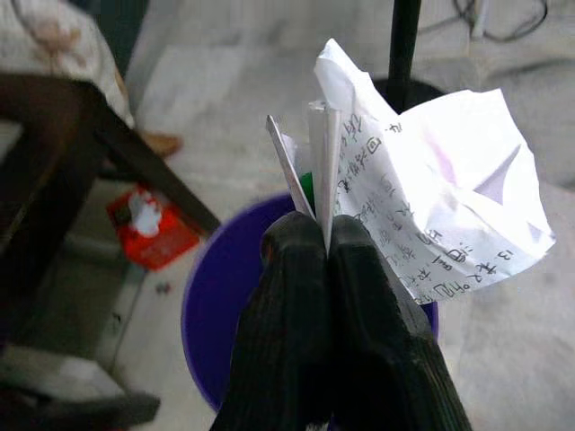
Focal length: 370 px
Q1. What's the distance to point 200,157 from the camera position?
(A) 16 inches
(B) 152 inches
(C) 33 inches
(D) 71 inches
A1. C

Q2. I'm wondering how far point 200,157 is from point 157,157.
(A) 25 inches
(B) 13 inches
A2. B

Q3. Kindly provide the distance between point 515,235 and point 283,88.
(A) 13 inches
(B) 33 inches
(C) 20 inches
A3. B

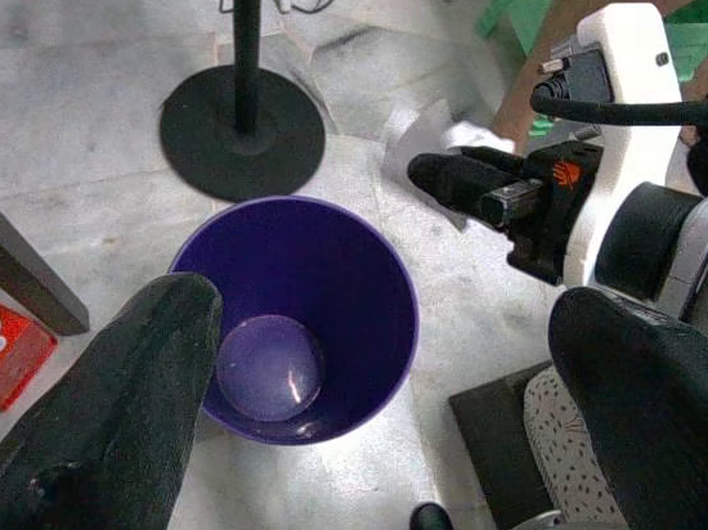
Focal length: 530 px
Q4. What's the distance to point 479,266 from the camera position?
(A) 79 inches
(B) 9 inches
(C) 38 inches
(D) 18 inches
A4. C

Q5. I'm wondering how far point 609,107 is from point 671,458.
(A) 5 inches
(B) 1 inch
(C) 2 inches
(D) 10 inches
A5. A

Q6. Kindly provide the distance between point 177,340 and point 362,182.
(A) 133 inches
(B) 55 inches
(C) 36 inches
(D) 86 inches
A6. C

